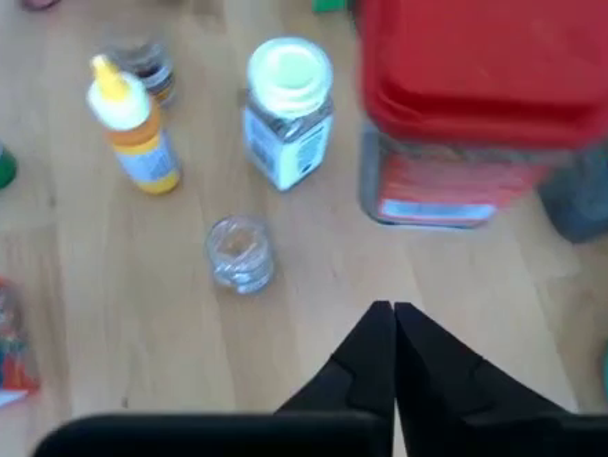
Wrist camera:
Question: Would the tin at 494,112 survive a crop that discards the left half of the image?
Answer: Yes

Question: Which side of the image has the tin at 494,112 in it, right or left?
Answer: Right

